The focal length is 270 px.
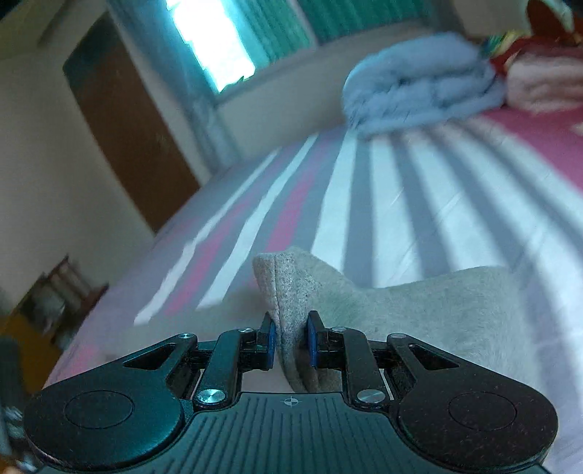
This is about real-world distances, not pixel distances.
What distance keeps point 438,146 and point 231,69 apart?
1.65m

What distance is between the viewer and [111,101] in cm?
166.1

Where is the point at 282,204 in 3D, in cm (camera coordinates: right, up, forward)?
(-2.9, 13.9, 72.9)

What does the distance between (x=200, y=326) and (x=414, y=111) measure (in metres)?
0.83

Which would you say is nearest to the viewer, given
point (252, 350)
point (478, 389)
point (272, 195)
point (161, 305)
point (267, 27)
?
point (478, 389)

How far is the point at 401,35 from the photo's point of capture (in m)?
1.13

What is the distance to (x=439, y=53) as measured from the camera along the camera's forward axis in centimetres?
56.4

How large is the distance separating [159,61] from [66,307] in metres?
1.83

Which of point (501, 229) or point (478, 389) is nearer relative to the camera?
point (478, 389)

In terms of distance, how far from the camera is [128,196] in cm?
222.1

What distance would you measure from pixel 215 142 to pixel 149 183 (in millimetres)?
876

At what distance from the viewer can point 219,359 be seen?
0.245 ft

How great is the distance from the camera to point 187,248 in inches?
31.94

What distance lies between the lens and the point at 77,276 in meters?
1.58

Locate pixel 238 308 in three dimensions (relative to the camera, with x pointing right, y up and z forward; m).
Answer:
(-0.093, -0.089, 0.452)

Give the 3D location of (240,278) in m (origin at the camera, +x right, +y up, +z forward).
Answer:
(-0.104, -0.044, 0.529)

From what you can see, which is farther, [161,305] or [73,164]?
[73,164]

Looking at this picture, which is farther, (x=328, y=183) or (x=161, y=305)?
(x=328, y=183)

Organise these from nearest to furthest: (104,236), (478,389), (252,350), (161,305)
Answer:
1. (478,389)
2. (252,350)
3. (161,305)
4. (104,236)

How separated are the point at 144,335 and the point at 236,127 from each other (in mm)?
1584

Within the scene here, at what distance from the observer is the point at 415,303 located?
0.25m

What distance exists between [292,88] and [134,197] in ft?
5.81

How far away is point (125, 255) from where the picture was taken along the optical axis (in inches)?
82.55
